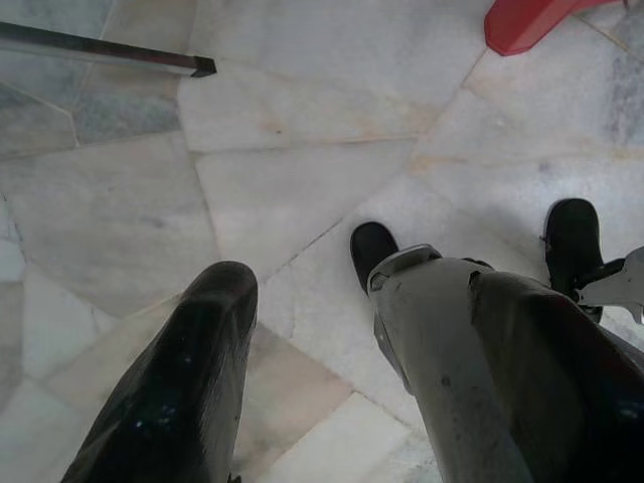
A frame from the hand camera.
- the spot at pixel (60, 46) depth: 17.6 inches.
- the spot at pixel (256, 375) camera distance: 26.1 inches.
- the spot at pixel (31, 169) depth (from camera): 25.5 inches.
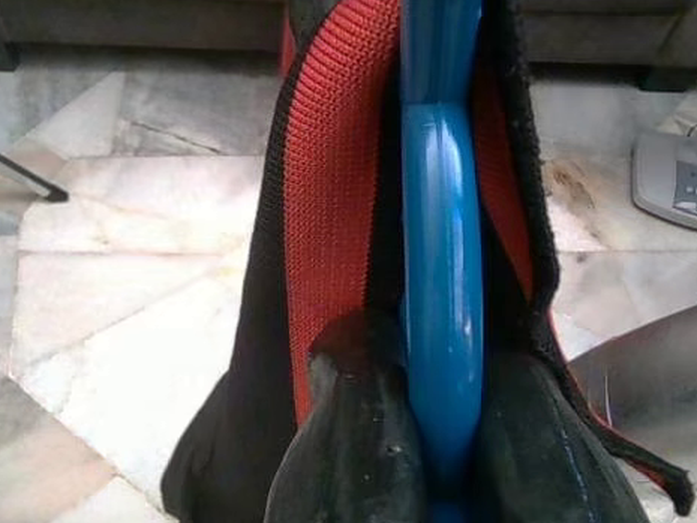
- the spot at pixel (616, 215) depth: 49.5 inches.
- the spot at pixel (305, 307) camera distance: 4.2 inches.
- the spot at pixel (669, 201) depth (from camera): 49.1 inches.
